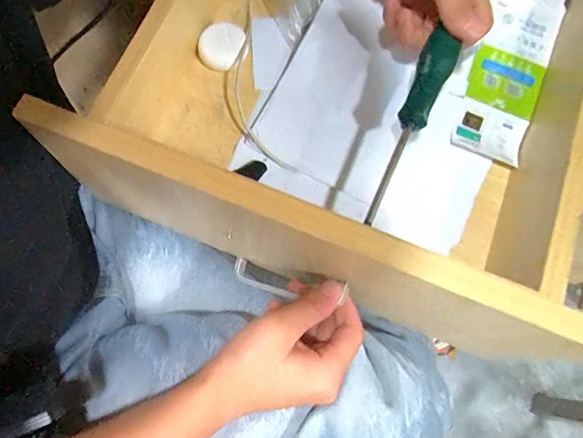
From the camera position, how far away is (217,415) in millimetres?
259

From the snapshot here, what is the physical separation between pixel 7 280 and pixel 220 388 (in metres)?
0.202

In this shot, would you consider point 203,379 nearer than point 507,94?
Yes

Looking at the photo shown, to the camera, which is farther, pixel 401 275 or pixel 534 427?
pixel 534 427

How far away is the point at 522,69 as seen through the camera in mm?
416

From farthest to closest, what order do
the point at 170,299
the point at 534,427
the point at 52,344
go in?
1. the point at 534,427
2. the point at 170,299
3. the point at 52,344

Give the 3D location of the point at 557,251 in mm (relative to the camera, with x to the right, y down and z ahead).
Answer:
(179, 23, 300)

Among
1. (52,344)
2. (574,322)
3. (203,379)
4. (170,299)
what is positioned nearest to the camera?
(574,322)

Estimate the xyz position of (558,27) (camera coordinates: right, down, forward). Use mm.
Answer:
(252, -182, 433)

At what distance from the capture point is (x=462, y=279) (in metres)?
0.241

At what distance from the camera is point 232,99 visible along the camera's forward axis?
1.328 ft

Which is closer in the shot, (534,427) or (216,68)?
(216,68)

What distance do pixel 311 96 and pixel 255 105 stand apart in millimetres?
55

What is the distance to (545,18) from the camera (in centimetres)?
43.6

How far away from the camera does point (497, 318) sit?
25.3 cm

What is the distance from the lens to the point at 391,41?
0.399 m

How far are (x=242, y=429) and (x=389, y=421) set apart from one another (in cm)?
10.6

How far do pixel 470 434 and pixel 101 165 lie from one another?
0.932 metres

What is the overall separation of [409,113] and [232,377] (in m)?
0.240

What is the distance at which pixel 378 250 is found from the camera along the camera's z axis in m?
0.245

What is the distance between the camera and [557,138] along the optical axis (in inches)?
14.97

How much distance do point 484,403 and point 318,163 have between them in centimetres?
77.8

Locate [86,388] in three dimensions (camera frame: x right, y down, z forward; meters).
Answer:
(-0.170, 0.140, 0.317)
